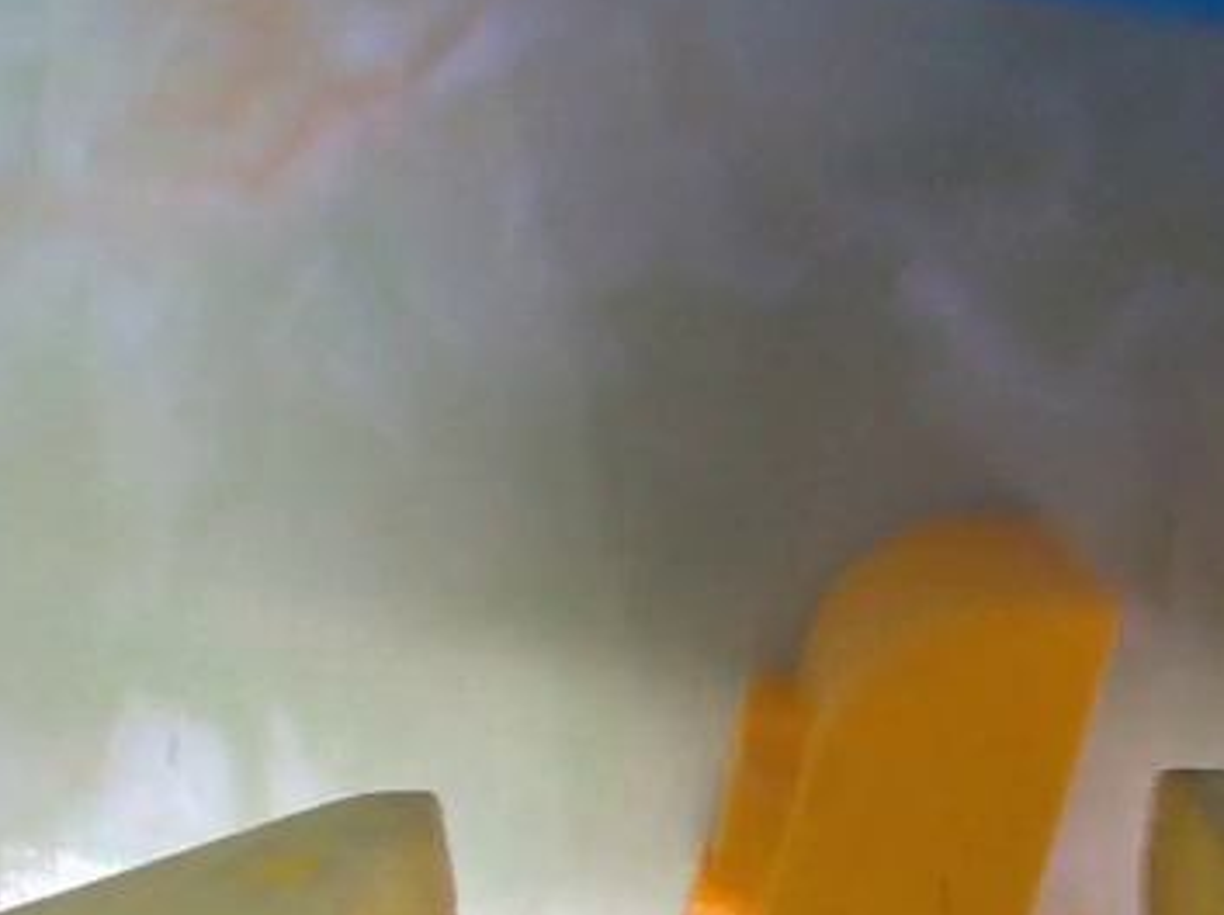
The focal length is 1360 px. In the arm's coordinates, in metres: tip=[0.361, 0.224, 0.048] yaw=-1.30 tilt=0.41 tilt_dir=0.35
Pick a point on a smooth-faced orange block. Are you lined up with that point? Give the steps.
Smooth-faced orange block: at (868, 885)
Where the gripper would land: (800, 817)
Offset right in the picture ~ 0.005 m
Offset up in the picture ~ -0.005 m
Picture right, in the arm's axes = (cos(yaw), sin(yaw)) = (cos(-1.30), sin(-1.30)) = (0.267, -0.964)
Picture up, in the arm's axes = (-sin(yaw), cos(yaw)) = (0.964, 0.267)
Move = offset right * picture right + offset up * picture up = 0.005 * (0.267, -0.964) + (-0.005) * (0.964, 0.267) = (-0.003, -0.006) m
Goal = tip + move = (0.361, 0.224) + (-0.003, -0.006) = (0.358, 0.218) m
Distance to move = sqrt((-0.003)**2 + (-0.006)**2) = 0.007 m
Lined up (within 0.02 m)? 0.007 < 0.02, so yes
